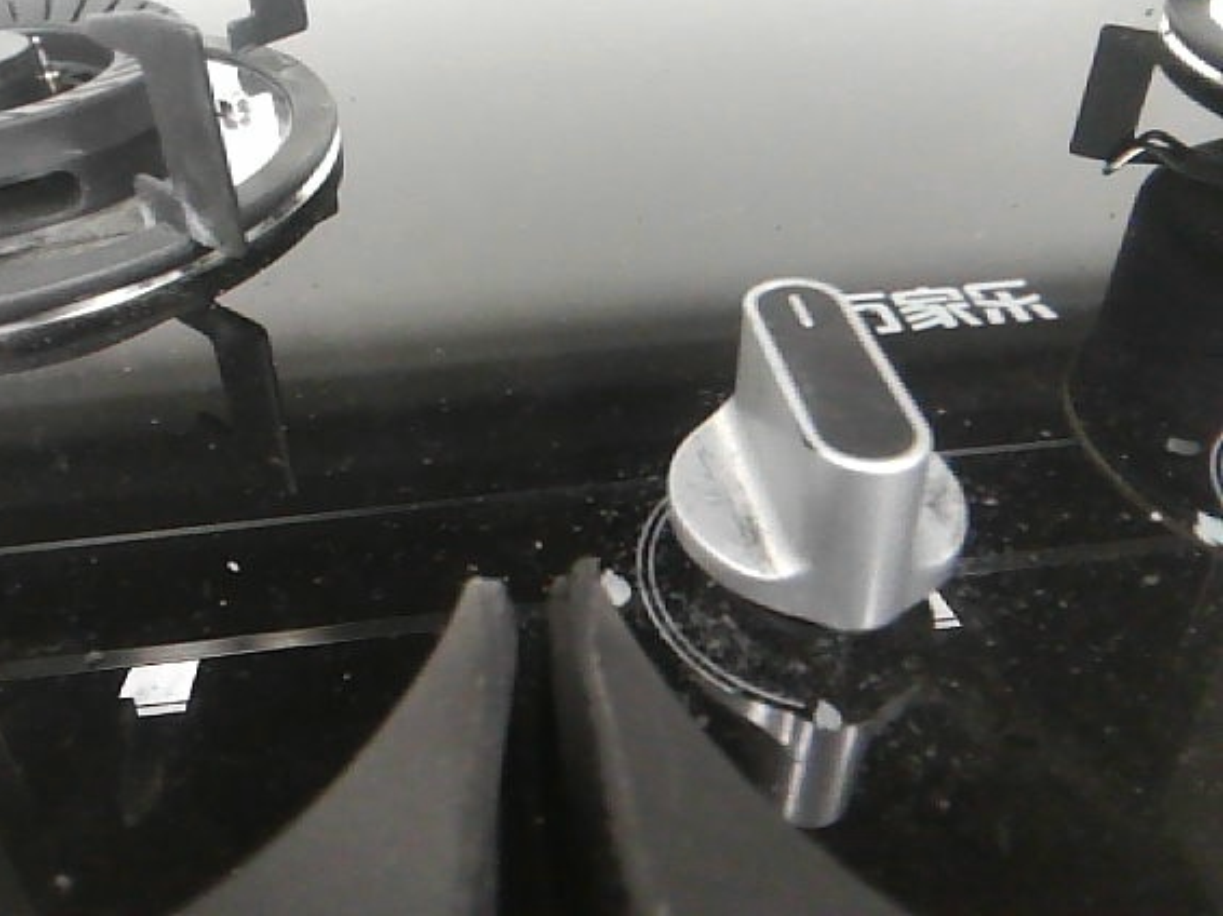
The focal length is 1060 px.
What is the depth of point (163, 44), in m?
0.253
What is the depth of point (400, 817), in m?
0.071
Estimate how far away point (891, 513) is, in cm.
12.9
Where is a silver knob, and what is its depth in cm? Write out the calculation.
Position in the image: (817, 504)
Edges: (771, 606), (882, 356)
Span in pixels = √((882 − 771)² + (606 − 356)²) = 274 px
Actual span ≈ 3.6 cm
Depth = focal length × actual span ÷ span in pixels = 1060 × 3.6 ÷ 274 = 13.9 cm
